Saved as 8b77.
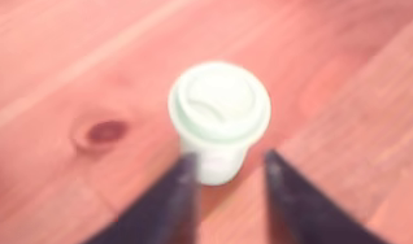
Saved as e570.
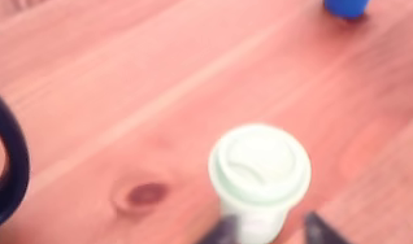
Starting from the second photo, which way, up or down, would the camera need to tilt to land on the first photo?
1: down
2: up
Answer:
1
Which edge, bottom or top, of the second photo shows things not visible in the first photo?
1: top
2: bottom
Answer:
1
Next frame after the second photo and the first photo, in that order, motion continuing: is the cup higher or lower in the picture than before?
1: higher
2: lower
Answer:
1
